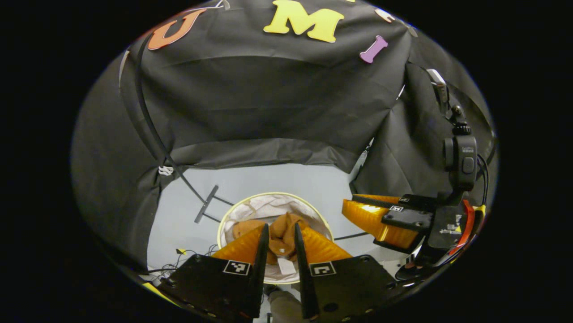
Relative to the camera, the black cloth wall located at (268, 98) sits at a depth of 584 mm.
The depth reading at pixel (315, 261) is 77 mm.
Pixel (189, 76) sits 384 mm from the camera.
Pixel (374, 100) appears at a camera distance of 611 mm.
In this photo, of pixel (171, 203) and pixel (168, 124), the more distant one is pixel (171, 203).
